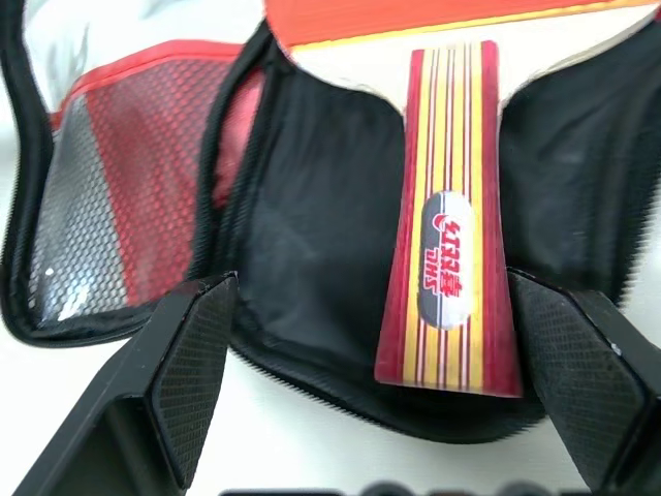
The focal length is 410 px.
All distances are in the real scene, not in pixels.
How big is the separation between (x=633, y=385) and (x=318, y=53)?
0.416ft

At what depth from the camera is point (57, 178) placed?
183 mm

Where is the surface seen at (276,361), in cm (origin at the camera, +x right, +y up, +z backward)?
(-1.4, -3.2, -11.6)

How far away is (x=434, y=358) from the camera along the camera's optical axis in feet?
0.299

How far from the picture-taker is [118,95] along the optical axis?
0.175m

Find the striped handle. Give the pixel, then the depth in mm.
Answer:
(447, 218), 100 mm

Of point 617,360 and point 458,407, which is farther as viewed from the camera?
point 458,407

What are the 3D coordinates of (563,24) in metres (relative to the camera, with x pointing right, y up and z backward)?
(0.067, 0.063, -0.114)

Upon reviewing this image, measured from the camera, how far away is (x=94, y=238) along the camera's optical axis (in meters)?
0.164

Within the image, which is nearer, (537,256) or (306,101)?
(537,256)

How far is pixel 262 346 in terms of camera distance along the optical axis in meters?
0.120

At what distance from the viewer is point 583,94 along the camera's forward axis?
4.42 inches

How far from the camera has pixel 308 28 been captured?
0.466 feet

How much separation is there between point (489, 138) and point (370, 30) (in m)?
0.059

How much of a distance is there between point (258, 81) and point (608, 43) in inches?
4.38

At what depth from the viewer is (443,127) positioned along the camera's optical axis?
4.28 inches

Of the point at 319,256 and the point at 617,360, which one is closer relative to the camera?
the point at 617,360

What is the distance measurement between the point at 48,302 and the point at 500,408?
6.66 inches
